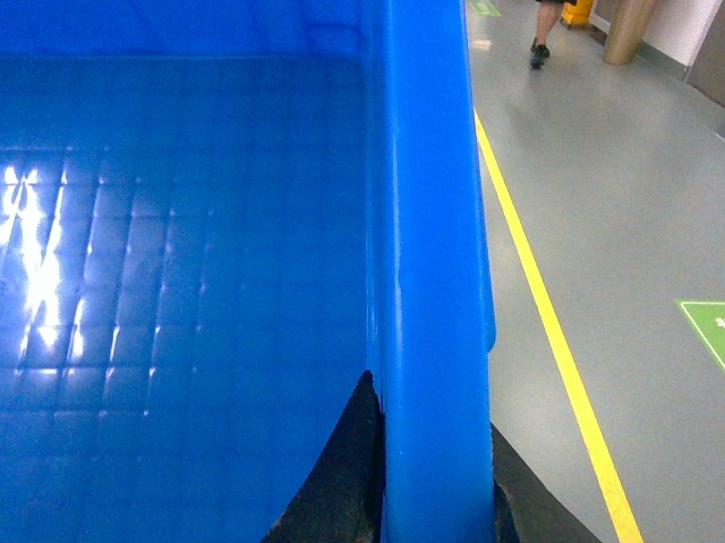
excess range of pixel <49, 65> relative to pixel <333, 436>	19.9 centimeters
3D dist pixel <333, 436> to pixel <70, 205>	24.8 centimeters
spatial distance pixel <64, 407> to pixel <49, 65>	20.5 centimeters
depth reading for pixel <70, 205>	24.9 centimeters
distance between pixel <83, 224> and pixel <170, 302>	7.0 centimeters
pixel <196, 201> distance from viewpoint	24.7 centimeters
